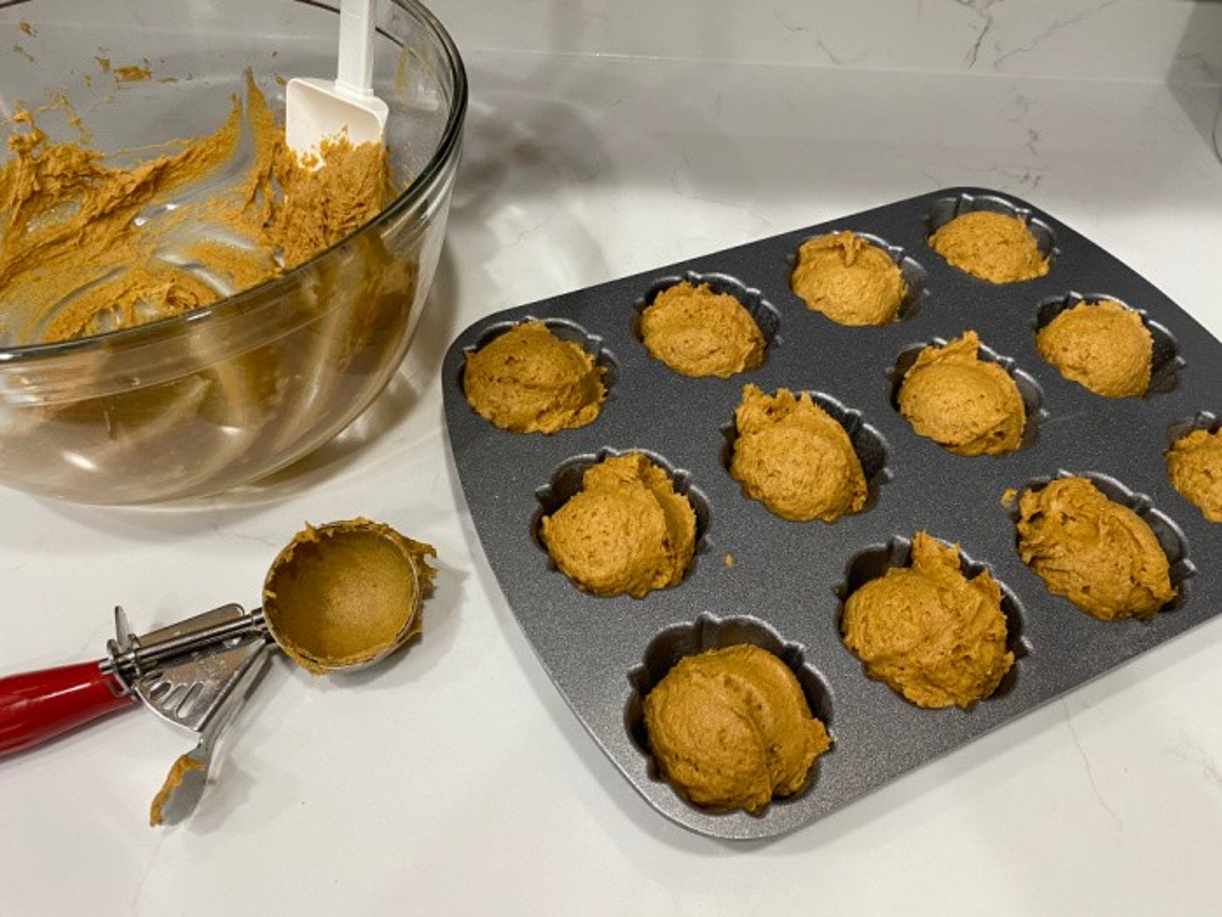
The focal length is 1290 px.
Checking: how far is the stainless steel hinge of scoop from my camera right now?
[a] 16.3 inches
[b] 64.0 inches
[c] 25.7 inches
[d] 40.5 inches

[a]

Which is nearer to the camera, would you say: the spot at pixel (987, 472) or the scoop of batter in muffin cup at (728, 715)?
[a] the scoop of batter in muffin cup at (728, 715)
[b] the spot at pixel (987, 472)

[a]

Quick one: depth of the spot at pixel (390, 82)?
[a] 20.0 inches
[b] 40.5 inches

[a]

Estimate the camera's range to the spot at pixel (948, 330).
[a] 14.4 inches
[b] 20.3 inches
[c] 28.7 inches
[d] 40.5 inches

[b]

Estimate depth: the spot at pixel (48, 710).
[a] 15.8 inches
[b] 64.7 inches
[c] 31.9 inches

[a]

